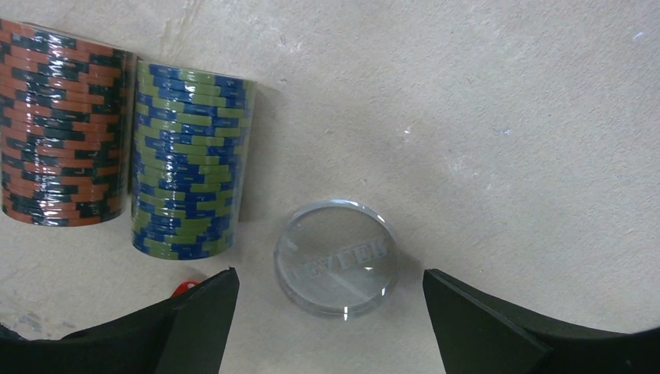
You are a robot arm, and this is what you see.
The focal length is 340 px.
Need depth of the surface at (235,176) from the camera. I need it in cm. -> about 12.5 centimeters
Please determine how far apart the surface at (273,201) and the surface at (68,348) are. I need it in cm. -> about 10.5 centimeters
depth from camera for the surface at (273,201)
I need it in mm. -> about 154 millimeters
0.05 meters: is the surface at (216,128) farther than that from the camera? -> yes
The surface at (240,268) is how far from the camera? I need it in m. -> about 0.164 meters
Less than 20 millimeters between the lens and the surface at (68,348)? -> no
